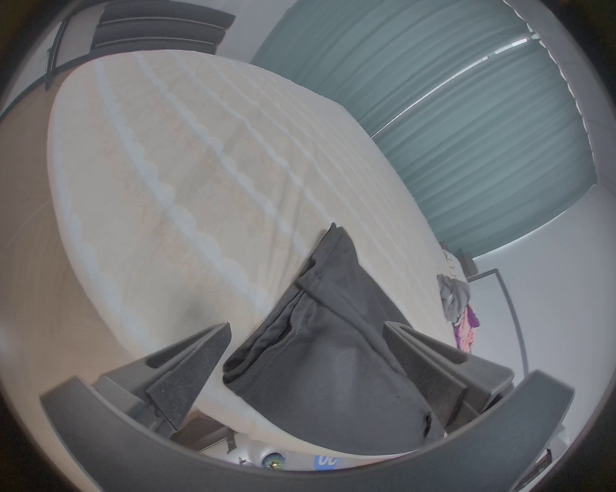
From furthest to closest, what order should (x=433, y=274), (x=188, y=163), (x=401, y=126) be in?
(x=401, y=126)
(x=433, y=274)
(x=188, y=163)

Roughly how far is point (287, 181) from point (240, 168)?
0.211ft

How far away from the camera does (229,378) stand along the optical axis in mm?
89

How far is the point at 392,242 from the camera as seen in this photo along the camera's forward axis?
37.7 centimetres

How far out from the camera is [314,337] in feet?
0.46

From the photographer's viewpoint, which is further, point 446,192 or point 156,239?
point 446,192

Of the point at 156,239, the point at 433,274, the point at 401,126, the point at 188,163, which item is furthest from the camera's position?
the point at 401,126

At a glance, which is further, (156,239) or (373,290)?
(373,290)

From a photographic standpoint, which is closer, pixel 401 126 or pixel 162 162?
pixel 162 162

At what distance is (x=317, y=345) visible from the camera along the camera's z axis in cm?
13.8

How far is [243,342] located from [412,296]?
377mm

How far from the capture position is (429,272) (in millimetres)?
553

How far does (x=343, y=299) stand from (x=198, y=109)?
302mm

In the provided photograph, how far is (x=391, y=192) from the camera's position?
60.8cm

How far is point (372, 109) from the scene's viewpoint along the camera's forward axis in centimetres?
109.3

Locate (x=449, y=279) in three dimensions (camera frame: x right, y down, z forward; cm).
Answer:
(67.1, 15.9, 63.1)

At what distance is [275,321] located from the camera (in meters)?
0.13

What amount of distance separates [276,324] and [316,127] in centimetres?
45.2

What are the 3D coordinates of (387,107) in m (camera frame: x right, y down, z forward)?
(0.662, -1.139, 1.039)

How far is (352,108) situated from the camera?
115.2cm

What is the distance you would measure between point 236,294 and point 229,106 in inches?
10.70

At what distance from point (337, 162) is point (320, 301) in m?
0.31

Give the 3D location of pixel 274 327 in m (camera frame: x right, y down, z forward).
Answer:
(-0.026, 0.065, 0.123)
